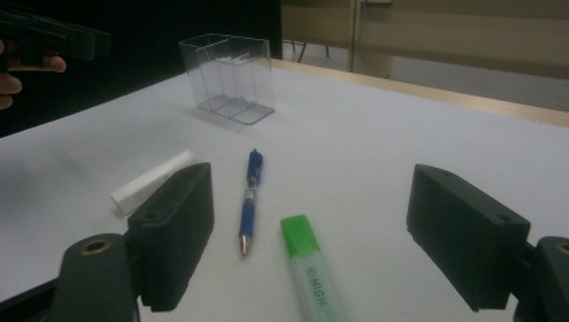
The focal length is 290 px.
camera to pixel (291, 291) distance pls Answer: 0.207 m
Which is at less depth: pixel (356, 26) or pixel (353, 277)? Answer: pixel (353, 277)
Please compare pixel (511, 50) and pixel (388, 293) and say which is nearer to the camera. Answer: pixel (388, 293)
